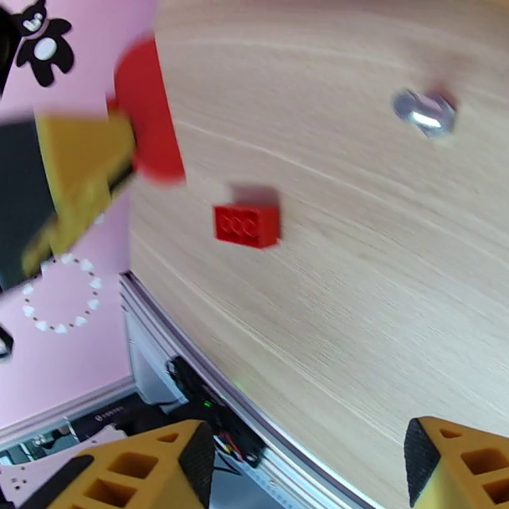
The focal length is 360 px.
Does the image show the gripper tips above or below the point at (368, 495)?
In the image, the gripper tips are above the point at (368, 495).
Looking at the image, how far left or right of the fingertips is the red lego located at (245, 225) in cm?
Around 5.0 cm left.
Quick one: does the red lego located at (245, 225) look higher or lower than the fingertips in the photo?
The red lego located at (245, 225) is higher in the photo.
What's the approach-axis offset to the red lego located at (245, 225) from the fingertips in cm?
21.0 cm forward.
